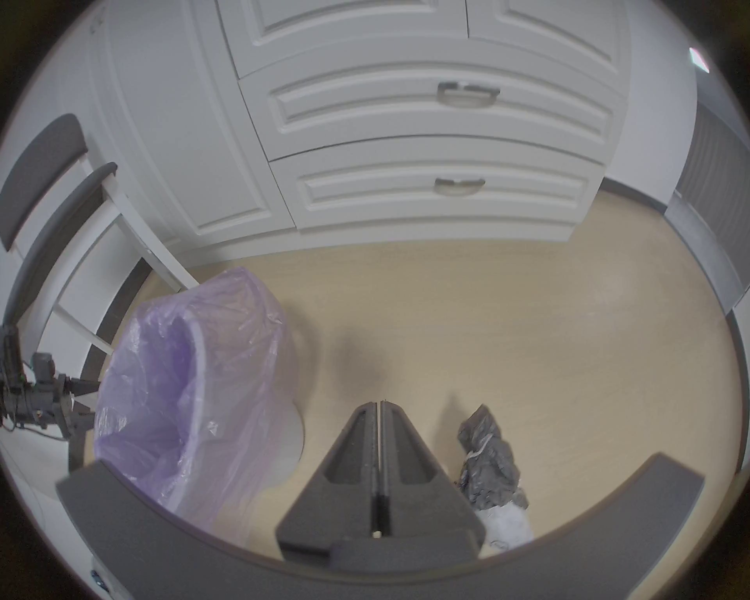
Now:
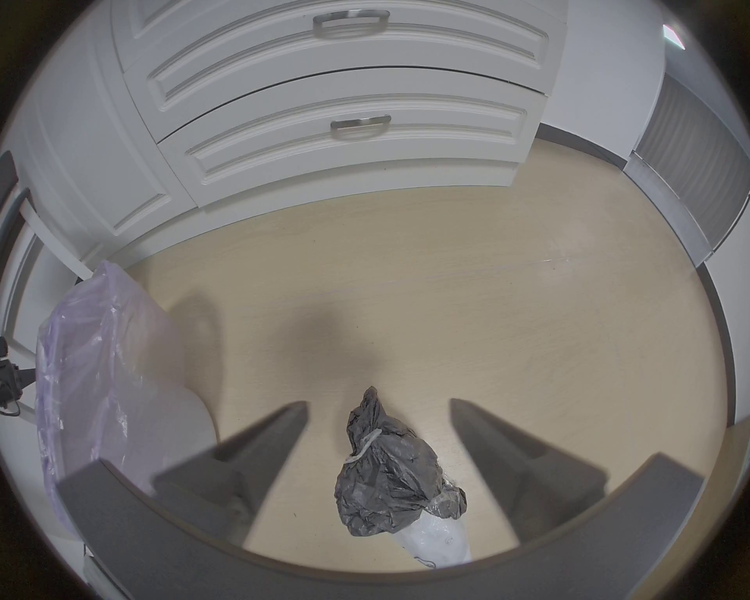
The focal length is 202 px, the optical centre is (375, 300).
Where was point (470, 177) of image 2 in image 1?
[535, 233]
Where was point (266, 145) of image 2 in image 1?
[376, 187]
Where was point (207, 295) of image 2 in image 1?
[302, 311]
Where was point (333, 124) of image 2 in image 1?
[437, 181]
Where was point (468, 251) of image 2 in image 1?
[534, 302]
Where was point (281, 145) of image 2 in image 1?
[389, 190]
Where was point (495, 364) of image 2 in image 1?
[552, 397]
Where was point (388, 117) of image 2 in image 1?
[483, 181]
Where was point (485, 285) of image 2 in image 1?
[547, 332]
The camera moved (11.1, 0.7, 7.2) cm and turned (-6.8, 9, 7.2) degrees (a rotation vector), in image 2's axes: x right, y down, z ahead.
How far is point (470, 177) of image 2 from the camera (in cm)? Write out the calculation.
In image 1: (535, 233)
Lens distortion: too large to triangulate
Estimated depth ≈ 42.1 cm
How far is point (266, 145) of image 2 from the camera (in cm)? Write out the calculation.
In image 1: (376, 187)
Lens distortion: too large to triangulate
Estimated depth ≈ 29.1 cm
